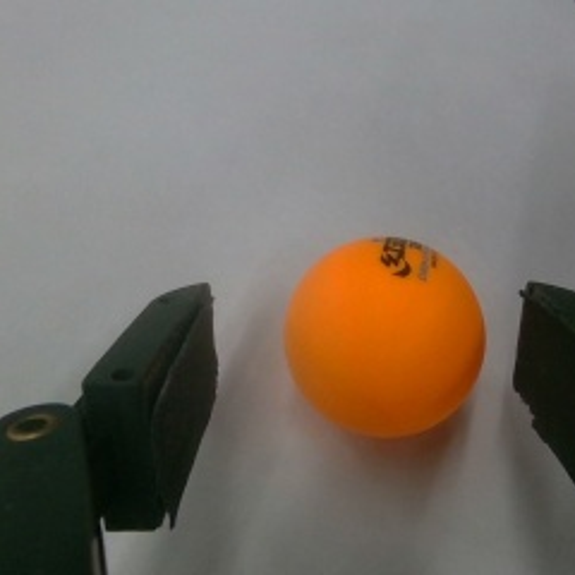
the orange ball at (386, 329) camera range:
88 mm
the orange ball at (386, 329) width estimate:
37 mm
